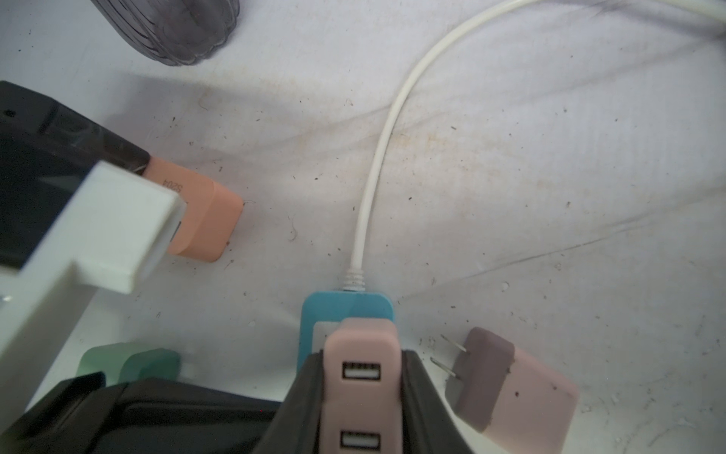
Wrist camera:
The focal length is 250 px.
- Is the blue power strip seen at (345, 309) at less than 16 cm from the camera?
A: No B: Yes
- B
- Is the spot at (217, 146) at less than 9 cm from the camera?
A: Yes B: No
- B
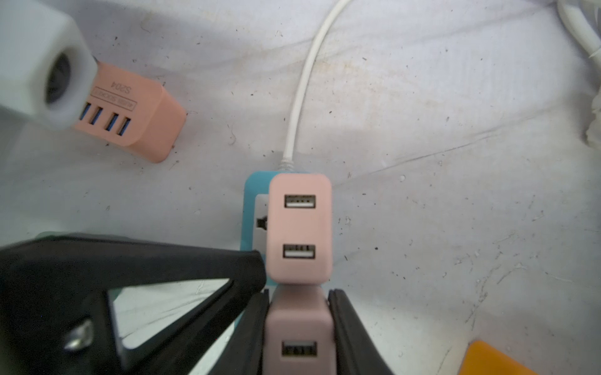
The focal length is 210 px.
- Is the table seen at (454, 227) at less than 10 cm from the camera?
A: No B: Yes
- A
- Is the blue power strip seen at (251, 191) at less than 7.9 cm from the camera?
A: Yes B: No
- B
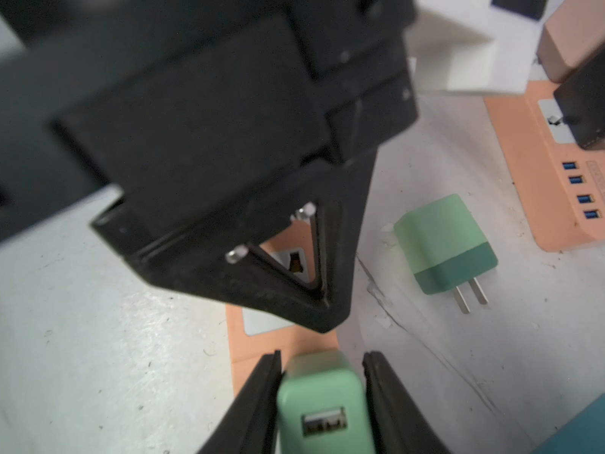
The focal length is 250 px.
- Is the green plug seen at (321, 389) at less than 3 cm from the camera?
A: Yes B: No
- B
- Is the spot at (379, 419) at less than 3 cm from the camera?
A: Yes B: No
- B
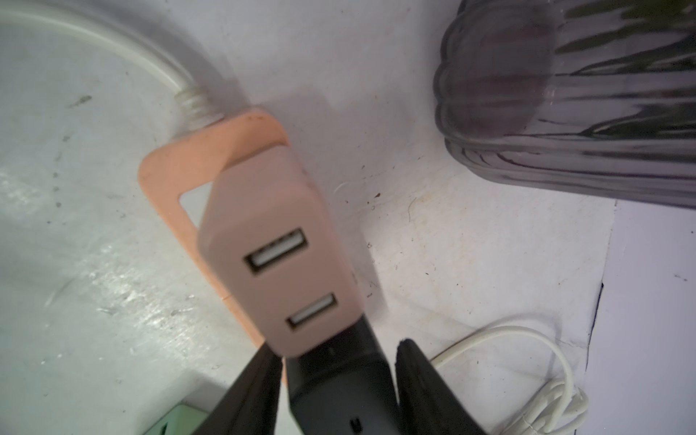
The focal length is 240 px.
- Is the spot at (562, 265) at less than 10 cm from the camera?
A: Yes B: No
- B
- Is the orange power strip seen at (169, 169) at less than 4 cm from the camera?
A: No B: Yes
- A
